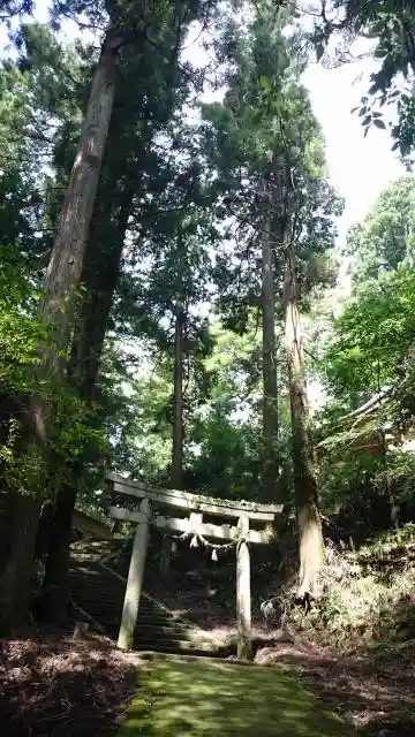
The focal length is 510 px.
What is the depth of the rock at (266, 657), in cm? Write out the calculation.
Endpoints: (254, 656), (274, 656)
True span ≈ 31.2 cm
Apparent span = 274 - 254 = 20 px
Depth = focal length · true span / apparent span = 510 · 31.2 / 20 = 795.6 cm
